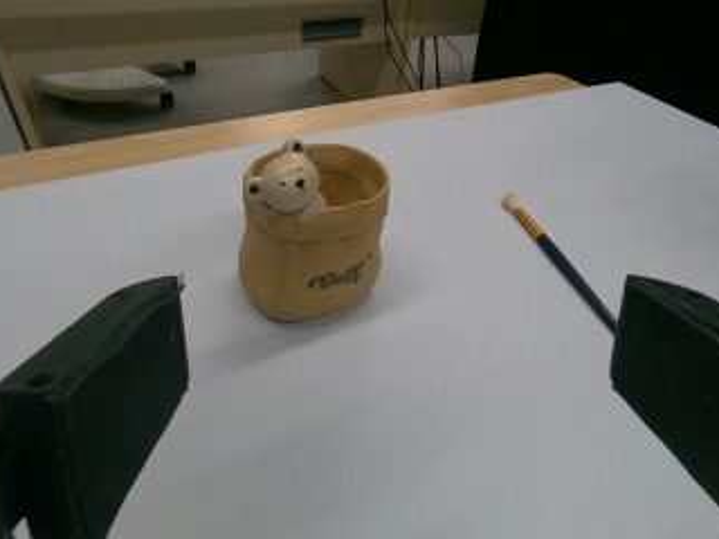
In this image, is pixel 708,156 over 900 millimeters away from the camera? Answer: No.
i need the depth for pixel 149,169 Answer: 387 millimeters.
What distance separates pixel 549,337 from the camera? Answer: 291 millimeters.
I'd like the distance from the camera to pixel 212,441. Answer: 220 millimeters.
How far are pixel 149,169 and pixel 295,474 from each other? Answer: 282 millimeters.
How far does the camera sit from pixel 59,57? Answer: 1190 millimeters.
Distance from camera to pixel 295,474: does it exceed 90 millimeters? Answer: Yes.
